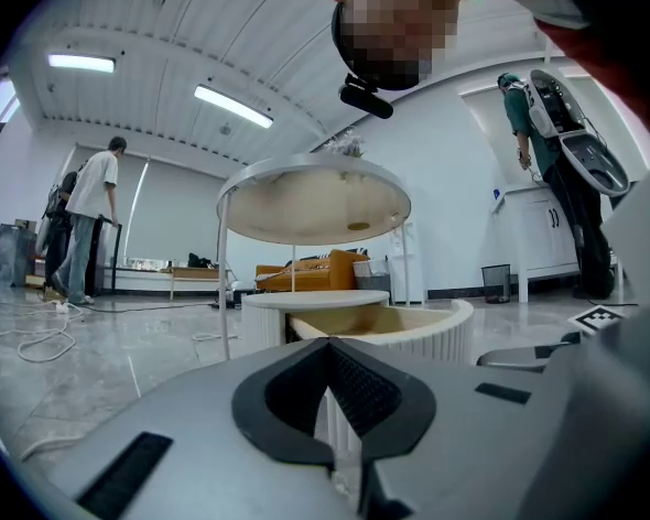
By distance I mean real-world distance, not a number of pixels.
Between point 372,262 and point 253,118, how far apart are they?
2370mm

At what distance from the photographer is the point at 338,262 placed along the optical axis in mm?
1563

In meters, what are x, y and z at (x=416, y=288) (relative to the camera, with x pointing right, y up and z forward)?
(0.827, -0.258, 1.380)

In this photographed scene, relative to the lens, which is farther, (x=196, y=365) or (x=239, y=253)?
(x=239, y=253)

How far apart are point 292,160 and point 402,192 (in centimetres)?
23.5

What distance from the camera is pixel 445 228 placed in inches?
56.68

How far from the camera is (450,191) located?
1391mm

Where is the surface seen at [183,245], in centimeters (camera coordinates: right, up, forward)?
(-244.6, 23.9, 237.8)

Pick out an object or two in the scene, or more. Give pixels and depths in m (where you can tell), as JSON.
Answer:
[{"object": "drawer", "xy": [409, 322]}, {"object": "taller round table", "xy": [313, 201], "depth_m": 0.385}, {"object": "low ribbed table", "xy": [303, 301]}]

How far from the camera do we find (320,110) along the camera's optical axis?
2003 millimetres

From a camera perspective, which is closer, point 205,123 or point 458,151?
point 458,151

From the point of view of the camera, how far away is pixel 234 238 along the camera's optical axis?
2985 mm

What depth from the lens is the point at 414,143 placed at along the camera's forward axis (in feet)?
5.261

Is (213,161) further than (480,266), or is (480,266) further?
(213,161)

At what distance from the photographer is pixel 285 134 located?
7.968 feet

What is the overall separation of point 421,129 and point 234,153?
10.617 ft

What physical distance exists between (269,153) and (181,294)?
300.4cm

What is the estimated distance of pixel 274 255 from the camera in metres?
3.274
